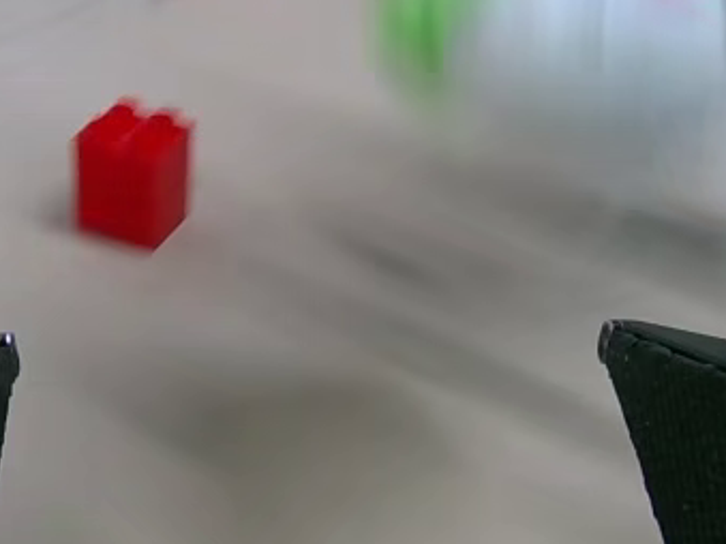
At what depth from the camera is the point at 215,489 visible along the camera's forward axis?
0.639ft

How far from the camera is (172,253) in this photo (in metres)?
0.28

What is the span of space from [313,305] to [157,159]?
0.221ft

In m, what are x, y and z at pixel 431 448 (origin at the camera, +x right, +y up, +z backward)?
(0.017, -0.046, -0.223)

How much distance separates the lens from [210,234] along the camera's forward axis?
0.960 ft

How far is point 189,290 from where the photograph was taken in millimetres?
265

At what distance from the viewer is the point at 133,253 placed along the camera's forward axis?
0.902 ft

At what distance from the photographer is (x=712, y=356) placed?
0.09 meters

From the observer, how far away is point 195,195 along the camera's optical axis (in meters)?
0.31

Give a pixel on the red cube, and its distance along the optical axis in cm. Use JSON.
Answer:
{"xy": [131, 176], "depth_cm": 26.5}

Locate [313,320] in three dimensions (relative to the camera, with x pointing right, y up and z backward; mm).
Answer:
(-16, -15, -262)

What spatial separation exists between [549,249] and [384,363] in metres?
0.10

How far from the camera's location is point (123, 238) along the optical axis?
0.914 ft
